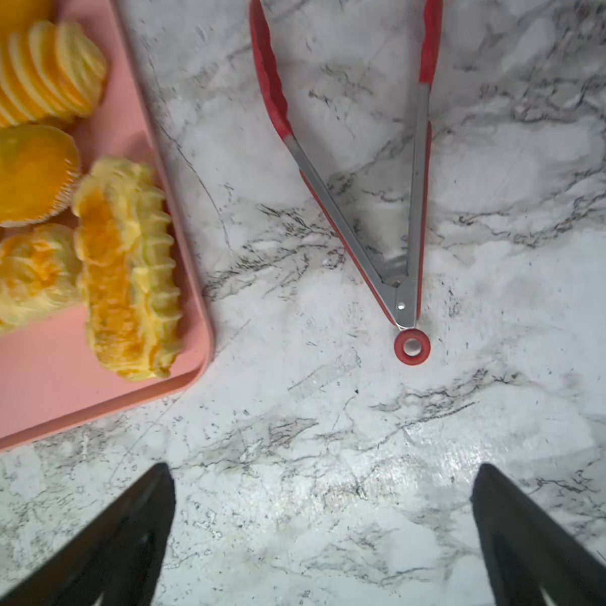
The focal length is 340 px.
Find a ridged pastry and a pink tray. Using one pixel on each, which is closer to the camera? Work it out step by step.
Ridged pastry: pixel (128, 289), depth ≈ 22.3 cm
Pink tray: pixel (37, 386), depth ≈ 29.0 cm
Comparison: 22.3 < 29.0
Answer: ridged pastry
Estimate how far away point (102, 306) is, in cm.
22.8
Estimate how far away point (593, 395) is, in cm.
21.6
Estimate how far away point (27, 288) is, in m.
0.24
